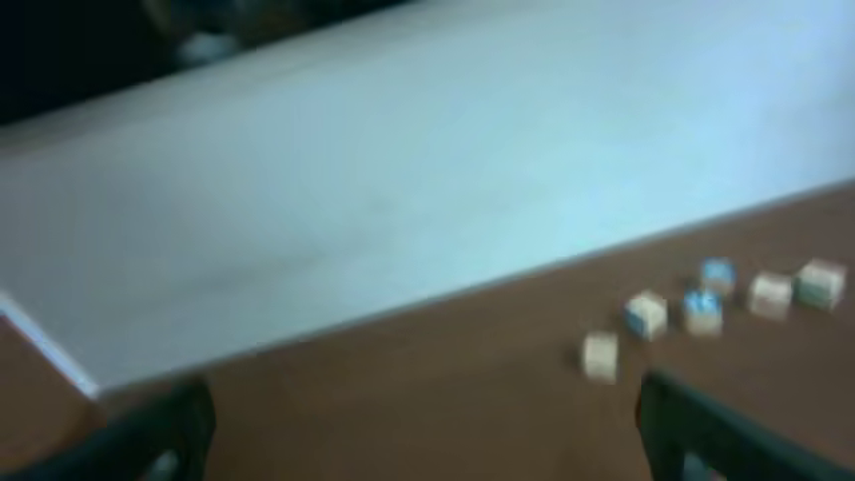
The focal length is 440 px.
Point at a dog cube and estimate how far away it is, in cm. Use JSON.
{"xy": [645, 306], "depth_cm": 50.7}
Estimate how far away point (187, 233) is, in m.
0.573
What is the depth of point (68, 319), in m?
0.614
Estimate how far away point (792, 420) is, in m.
0.370
